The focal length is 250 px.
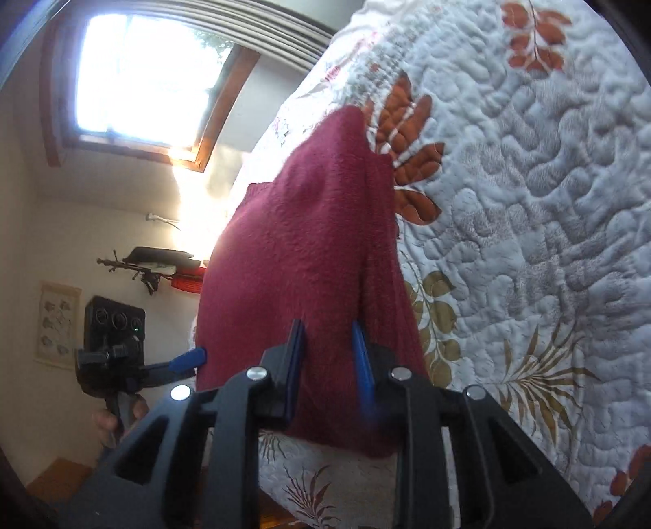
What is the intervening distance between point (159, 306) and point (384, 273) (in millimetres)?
2815

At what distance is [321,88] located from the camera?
695 millimetres

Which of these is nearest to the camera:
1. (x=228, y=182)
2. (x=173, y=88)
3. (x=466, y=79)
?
(x=466, y=79)

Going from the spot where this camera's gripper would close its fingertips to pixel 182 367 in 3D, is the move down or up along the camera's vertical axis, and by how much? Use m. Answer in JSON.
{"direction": "down", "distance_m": 0.064}

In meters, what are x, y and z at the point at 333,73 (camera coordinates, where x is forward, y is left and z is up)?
(0.639, -0.021, 0.638)

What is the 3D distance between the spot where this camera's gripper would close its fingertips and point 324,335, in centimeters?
1.2

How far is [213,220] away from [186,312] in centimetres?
114.0

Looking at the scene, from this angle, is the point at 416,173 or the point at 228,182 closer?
the point at 416,173

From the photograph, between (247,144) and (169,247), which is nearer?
(247,144)

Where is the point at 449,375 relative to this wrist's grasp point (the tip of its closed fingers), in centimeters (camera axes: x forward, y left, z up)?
(0.4, -7.6, -3.2)

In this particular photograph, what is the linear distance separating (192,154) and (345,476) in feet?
8.643

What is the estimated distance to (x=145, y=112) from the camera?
148.8 centimetres

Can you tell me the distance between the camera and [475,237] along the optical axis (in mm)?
123

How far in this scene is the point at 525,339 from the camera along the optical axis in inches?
4.01

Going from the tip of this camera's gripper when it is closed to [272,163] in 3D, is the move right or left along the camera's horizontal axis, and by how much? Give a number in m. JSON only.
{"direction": "left", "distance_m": 0.225}

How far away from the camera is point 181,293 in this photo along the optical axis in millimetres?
2408

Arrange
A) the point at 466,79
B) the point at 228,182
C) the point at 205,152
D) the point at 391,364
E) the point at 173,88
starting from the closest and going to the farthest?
the point at 391,364 < the point at 466,79 < the point at 173,88 < the point at 205,152 < the point at 228,182

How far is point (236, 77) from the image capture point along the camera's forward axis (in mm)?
1385

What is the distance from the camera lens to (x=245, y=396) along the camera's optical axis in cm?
6.7

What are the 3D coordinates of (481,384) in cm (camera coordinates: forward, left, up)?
(12.1, -9.6, -7.2)

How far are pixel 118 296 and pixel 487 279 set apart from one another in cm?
296.5

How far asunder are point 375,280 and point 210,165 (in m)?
2.514

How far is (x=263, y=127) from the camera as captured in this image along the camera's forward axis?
1.844 m

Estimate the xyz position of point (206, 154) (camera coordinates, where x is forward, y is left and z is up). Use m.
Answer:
(1.998, 1.147, 1.067)

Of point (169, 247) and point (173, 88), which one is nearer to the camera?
point (173, 88)

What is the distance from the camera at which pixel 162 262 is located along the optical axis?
206.8 centimetres

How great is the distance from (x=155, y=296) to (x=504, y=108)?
2.920 meters
